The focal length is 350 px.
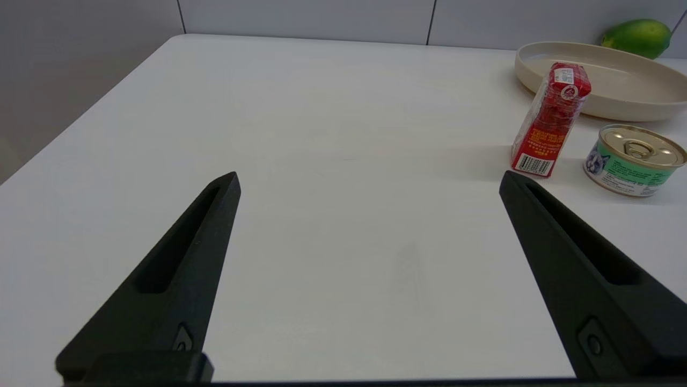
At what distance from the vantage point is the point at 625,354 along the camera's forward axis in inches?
2.61

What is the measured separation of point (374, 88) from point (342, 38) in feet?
0.626

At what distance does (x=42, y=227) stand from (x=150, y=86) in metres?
0.234

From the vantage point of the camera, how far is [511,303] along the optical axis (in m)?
0.215

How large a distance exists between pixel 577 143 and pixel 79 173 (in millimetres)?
482

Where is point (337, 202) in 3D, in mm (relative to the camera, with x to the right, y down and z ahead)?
(-9, 4, 276)

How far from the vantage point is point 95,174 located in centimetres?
28.6

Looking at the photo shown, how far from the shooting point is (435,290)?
0.219 meters

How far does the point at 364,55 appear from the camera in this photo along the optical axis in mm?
531

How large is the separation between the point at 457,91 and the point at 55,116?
73.7cm

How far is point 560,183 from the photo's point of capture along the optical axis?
313 mm

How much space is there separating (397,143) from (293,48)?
29.5 cm

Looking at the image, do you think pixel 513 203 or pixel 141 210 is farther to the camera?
pixel 141 210

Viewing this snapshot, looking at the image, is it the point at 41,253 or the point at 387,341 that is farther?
the point at 41,253

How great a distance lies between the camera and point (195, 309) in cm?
8.1

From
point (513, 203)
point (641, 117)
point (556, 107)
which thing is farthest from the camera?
point (641, 117)

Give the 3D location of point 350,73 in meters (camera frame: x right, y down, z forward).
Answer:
(0.003, -0.172, 0.477)

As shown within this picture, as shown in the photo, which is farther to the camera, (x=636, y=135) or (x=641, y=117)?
(x=641, y=117)

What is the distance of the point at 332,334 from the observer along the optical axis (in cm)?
19.4

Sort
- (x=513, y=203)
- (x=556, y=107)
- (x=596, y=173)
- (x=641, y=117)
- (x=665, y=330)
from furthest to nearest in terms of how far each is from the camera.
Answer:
(x=641, y=117), (x=596, y=173), (x=556, y=107), (x=513, y=203), (x=665, y=330)

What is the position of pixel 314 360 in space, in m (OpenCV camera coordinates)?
(-0.018, 0.086, 0.182)

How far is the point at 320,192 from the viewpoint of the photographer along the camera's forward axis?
0.285m

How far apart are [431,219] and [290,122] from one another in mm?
188
